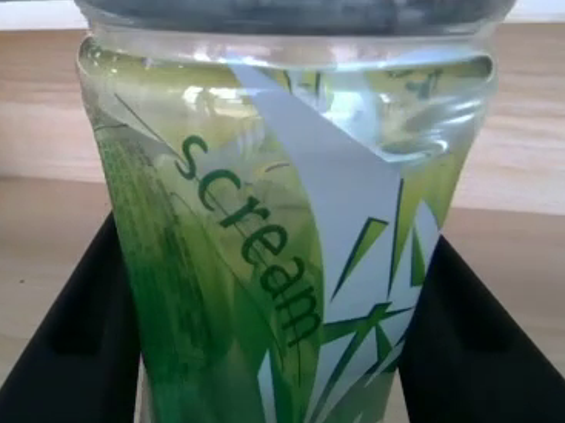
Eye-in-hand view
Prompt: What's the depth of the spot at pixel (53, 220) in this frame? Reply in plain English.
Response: 42.2 centimetres.

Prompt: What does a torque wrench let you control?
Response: How tightly a bolt is fastened

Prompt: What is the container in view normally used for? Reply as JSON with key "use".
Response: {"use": "holding and storing contents"}

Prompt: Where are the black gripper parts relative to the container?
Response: The black parts are on either side of the container, to its left and right.

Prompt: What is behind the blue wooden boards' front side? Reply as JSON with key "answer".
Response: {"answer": "The wooden boards aren't blue; they are light tan, and what is behind them can't be seen."}

